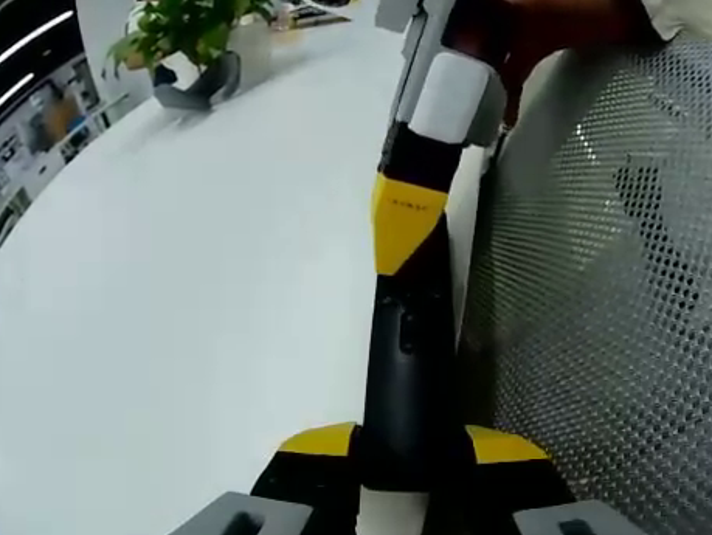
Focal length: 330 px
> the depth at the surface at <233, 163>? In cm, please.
31.2 cm.
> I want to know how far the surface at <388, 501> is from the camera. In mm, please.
106 mm.
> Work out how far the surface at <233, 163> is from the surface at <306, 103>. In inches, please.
5.9 in.
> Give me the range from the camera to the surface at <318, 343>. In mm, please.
161 mm.
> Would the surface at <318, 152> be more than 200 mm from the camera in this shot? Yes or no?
Yes.
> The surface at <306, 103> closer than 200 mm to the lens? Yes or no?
No.
